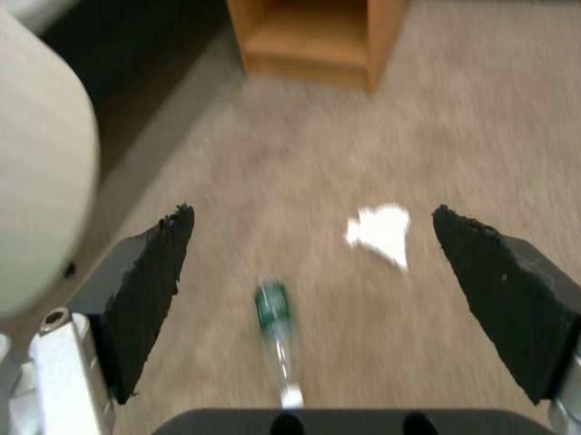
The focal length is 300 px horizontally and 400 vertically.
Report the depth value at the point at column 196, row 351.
21.0 inches.

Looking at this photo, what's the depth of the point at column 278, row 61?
32.6 inches.

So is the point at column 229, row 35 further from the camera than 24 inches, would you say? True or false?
True.

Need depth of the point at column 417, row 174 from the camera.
23.5 inches.

